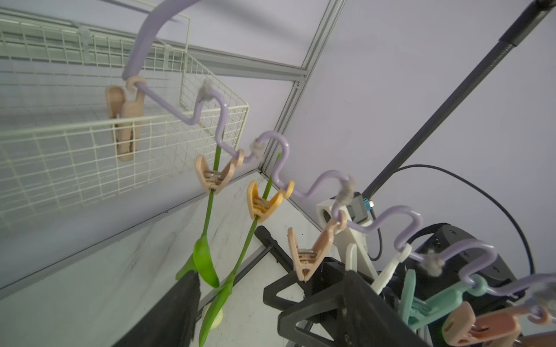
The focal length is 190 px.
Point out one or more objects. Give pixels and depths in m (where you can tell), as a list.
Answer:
- hanger (147, 30)
- pegs (210, 177)
- free peg (307, 255): 0.168 m

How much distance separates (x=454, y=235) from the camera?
20.4 centimetres

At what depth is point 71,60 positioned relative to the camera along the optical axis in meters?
0.211

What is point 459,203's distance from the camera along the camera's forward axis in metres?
0.510

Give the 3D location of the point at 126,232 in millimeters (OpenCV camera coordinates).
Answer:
(-348, 137, 463)

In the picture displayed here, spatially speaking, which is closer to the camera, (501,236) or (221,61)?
(221,61)

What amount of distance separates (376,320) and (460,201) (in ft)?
2.058

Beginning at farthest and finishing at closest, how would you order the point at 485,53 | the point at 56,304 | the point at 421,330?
the point at 485,53 → the point at 56,304 → the point at 421,330

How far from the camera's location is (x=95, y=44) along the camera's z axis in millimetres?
220

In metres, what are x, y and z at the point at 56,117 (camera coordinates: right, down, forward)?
(-0.288, -0.066, 0.257)

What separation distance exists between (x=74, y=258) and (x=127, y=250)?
0.087m

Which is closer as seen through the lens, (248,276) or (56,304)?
(56,304)

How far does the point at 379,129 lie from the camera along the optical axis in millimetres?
572

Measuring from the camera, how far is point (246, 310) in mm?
443

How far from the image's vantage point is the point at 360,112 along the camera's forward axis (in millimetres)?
589

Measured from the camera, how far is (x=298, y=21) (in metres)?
0.492

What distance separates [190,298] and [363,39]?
0.663 m

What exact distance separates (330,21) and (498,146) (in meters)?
0.506
